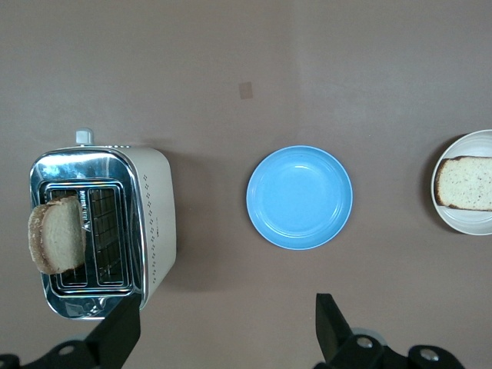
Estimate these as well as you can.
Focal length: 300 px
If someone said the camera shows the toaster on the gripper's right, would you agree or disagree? Disagree.
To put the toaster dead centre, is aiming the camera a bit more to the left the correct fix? Yes.
